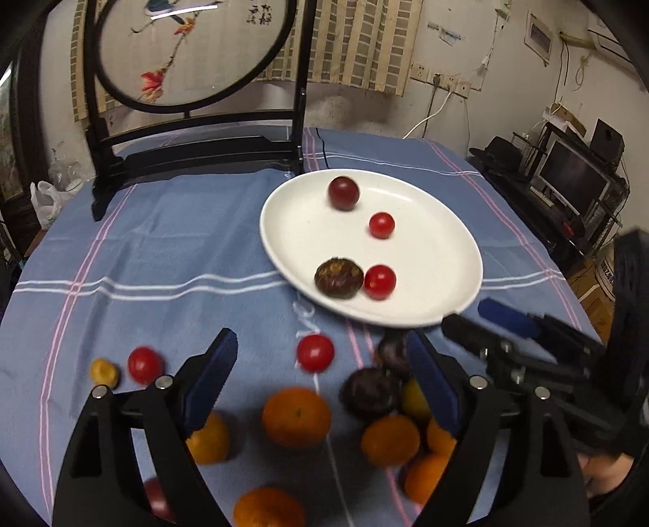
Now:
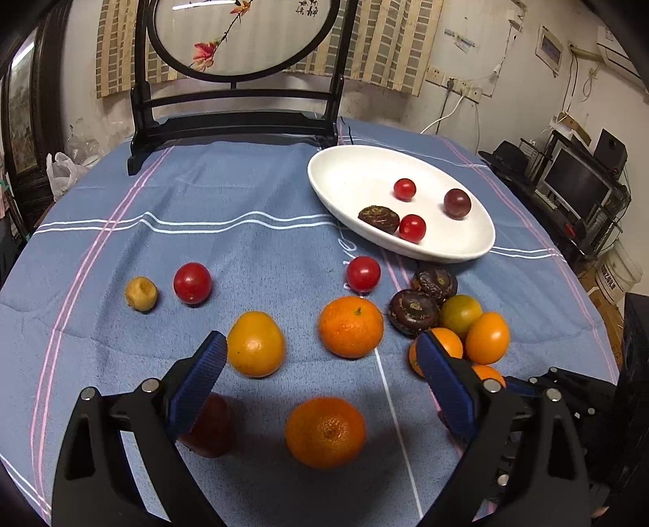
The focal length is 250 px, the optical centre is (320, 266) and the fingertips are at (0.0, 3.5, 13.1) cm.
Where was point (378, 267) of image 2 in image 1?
[332, 345]
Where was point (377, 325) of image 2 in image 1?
[319, 424]
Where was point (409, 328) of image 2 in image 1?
[362, 416]
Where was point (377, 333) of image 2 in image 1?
[320, 432]
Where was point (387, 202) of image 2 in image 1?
[352, 249]
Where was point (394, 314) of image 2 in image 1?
[346, 401]
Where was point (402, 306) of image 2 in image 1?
[355, 394]
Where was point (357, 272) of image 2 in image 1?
[307, 354]
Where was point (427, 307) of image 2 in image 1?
[384, 390]
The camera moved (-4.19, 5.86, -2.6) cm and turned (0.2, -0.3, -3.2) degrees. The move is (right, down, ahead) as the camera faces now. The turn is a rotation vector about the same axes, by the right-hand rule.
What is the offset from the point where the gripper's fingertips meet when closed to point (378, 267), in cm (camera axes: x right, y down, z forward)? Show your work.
In image 1: (332, 345)
Lens distortion: small
With the camera's turn undone = (332, 345) rotated by (-0.2, 0.3, 3.2) degrees = (329, 347)
Disparity in y = 347 - 267 = 80 px
Pixels from centre = 347 - 266 = 81 px
Depth = (focal length * move down - pixels from centre * move ahead) / disparity = (250 * 5.86 - 81 * (-2.6)) / 80 = (1465 - (-210.6)) / 80 = 1675.6 / 80 = 20.9 cm
Right of the camera ~ 5.0 cm
Down from the camera ~ 0.1 cm
Offset = (right, down, depth) - fingertips = (5.0, 0.1, 20.9) - (0.0, 3.5, 13.1) = (5.0, -3.4, 7.8) cm
Between the fingers? no
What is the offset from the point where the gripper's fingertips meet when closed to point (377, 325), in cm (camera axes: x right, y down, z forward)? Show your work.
In image 1: (319, 424)
Lens distortion: too large to triangulate
Depth ~ 15.6 cm
Right of the camera ~ 3.7 cm
Down from the camera ~ 3.8 cm
Offset = (right, down, depth) - fingertips = (3.7, 3.8, 15.6) - (0.0, 3.5, 13.1) = (3.7, 0.3, 2.5) cm
Between the fingers? no
